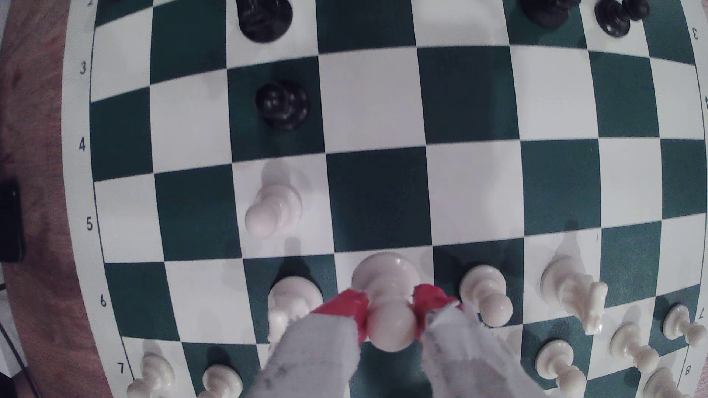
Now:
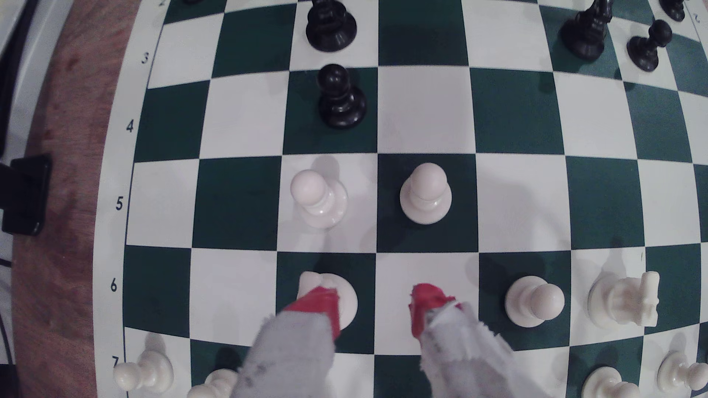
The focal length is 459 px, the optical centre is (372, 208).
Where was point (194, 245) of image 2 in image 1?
[166, 259]
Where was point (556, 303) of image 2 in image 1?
[504, 311]
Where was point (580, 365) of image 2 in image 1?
[533, 339]
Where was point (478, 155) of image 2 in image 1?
[428, 147]
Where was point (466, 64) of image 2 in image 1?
[413, 44]
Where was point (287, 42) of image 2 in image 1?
[220, 34]
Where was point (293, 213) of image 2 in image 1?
[251, 220]
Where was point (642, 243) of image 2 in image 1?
[598, 225]
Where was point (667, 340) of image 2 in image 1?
[621, 313]
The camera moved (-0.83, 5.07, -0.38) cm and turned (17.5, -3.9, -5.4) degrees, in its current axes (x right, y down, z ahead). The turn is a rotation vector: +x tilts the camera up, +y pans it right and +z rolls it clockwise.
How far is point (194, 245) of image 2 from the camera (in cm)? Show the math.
In image 1: (166, 259)
Lens distortion: too large to triangulate
Estimated depth ≈ 17.0 cm
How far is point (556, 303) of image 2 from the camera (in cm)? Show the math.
In image 1: (504, 311)
Lens distortion: too large to triangulate
Estimated depth ≈ 12.6 cm
